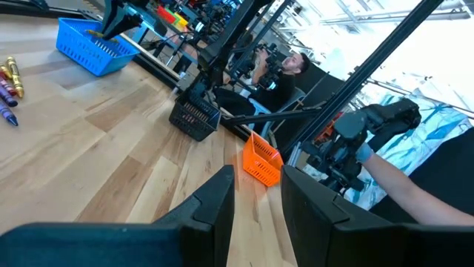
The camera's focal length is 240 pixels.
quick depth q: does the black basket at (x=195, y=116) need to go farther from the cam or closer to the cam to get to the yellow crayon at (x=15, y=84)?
closer
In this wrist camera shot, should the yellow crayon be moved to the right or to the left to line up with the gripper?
right
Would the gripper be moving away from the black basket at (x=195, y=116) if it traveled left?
no
